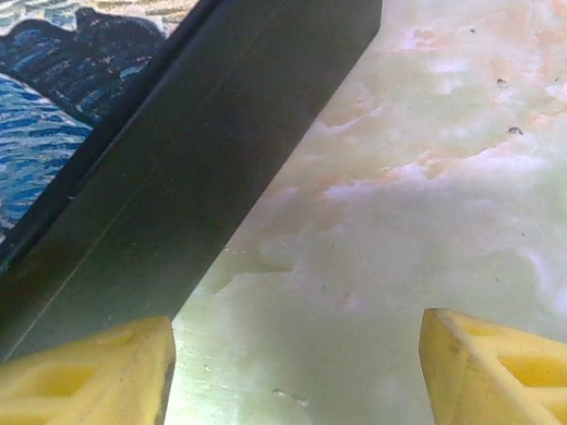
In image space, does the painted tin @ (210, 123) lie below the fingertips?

No.

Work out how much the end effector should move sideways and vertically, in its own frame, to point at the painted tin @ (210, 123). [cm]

Left: 2.0 cm, then up: 4.0 cm.

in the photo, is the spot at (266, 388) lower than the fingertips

Yes.

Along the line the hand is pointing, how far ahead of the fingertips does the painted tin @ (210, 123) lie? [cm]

About 2.5 cm.

